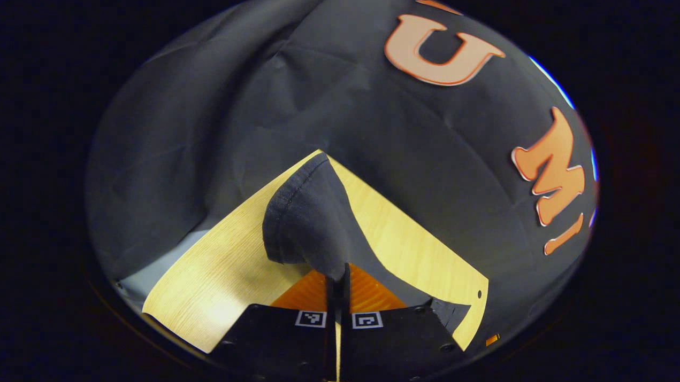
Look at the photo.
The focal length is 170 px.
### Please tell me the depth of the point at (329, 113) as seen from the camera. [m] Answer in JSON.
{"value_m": 0.555}

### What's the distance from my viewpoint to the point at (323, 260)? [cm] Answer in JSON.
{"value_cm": 12.6}

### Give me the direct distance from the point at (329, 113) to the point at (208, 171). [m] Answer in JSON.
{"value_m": 0.528}

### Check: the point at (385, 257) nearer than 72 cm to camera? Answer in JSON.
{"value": true}

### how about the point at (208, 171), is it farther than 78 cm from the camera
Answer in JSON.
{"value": false}

